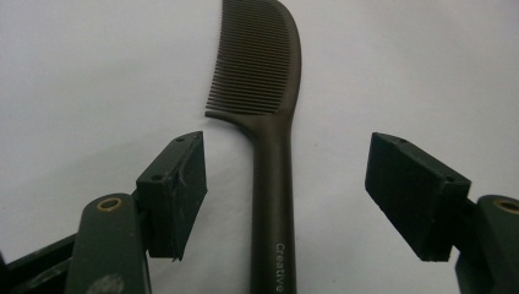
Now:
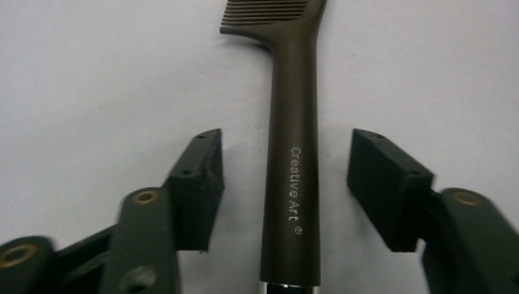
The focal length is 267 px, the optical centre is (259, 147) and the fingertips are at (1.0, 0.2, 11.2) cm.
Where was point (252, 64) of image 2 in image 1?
[234, 146]
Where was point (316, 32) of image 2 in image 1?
[290, 124]
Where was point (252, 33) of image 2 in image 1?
[235, 121]
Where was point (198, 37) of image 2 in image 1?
[182, 115]
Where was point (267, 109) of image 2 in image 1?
[248, 193]
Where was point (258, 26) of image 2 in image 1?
[241, 115]
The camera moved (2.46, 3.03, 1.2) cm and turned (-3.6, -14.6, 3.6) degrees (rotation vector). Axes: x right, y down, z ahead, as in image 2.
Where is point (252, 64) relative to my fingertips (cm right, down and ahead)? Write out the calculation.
In image 1: (234, 146)
Lens distortion: small
With the camera's turn undone = (234, 146) rotated by (3.6, 14.6, -3.6) degrees = (302, 128)
Shift in y = 128 − 64 = 64 px
Pixels from centre = 128 − 147 = -19 px
Depth = (focal length × move down − pixels from centre × move ahead) / shift = (267 × 3.03 − (-19) × 1.2) / 64 = (809.01 − (-22.8)) / 64 = 831.81 / 64 = 13.0 cm
Right of the camera = (x − centre x) × depth / focal length = (252 − 259) × 13.0 / 267 = -0.3 cm
Down from the camera = (y − centre y) × depth / focal length = (64 − 147) × 13.0 / 267 = -4.0 cm
Offset = (right, down, depth) − fingertips = (-0.3, -4.0, 13.0) − (1.0, 0.2, 11.2) = (-1.3, -4.2, 1.8) cm
Between the fingers? no
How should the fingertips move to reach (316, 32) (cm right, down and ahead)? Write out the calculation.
In image 1: (290, 124)
Lens distortion: small
With the camera's turn undone = (290, 124) rotated by (3.6, 14.6, -3.6) degrees = (361, 101)
Shift in y = 101 − 32 = 69 px
Pixels from centre = 101 − 147 = -46 px
Depth = (focal length × move down − pixels from centre × move ahead) / shift = (267 × 3.03 − (-46) × 1.2) / 69 = (809.01 − (-55.2)) / 69 = 864.21 / 69 = 12.5 cm
Right of the camera = (x − centre x) × depth / focal length = (316 − 259) × 12.5 / 267 = 2.7 cm
Down from the camera = (y − centre y) × depth / focal length = (32 − 147) × 12.5 / 267 = -5.4 cm
Offset = (right, down, depth) − fingertips = (2.7, -5.4, 12.5) − (1.0, 0.2, 11.2) = (1.7, -5.6, 1.3) cm
Between the fingers? no
